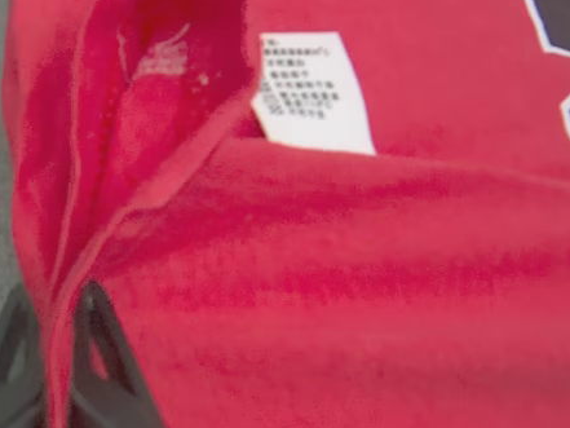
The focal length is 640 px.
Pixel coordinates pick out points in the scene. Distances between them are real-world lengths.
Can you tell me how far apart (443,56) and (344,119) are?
39 millimetres

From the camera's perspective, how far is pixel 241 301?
0.118 m

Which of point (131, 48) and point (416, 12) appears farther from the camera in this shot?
point (416, 12)

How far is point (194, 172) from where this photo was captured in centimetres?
11.1

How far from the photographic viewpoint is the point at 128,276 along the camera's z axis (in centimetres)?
10.7

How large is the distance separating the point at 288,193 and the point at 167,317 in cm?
3.4

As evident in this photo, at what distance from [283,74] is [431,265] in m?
0.050

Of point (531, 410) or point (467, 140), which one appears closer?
point (531, 410)

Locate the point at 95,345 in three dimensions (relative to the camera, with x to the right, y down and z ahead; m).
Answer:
(-0.026, 0.019, 0.086)

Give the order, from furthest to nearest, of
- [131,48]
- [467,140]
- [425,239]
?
[467,140] > [425,239] > [131,48]

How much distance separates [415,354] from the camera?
0.131 metres

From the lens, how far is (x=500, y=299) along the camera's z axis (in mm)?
148

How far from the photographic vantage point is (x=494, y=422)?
13.9 cm

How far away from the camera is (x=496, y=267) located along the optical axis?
150 mm

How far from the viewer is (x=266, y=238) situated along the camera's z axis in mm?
124

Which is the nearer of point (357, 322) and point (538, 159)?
point (357, 322)

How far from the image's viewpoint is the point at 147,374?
0.341 feet

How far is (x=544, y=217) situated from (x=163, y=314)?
0.089 m

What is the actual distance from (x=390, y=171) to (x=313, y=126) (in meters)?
0.019

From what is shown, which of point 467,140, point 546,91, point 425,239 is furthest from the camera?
point 546,91

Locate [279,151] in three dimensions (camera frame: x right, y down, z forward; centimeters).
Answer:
(-0.1, -1.2, 12.5)

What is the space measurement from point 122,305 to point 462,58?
0.113 meters

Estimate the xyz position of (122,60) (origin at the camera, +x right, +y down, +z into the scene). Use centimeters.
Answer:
(-2.9, -2.9, 11.6)
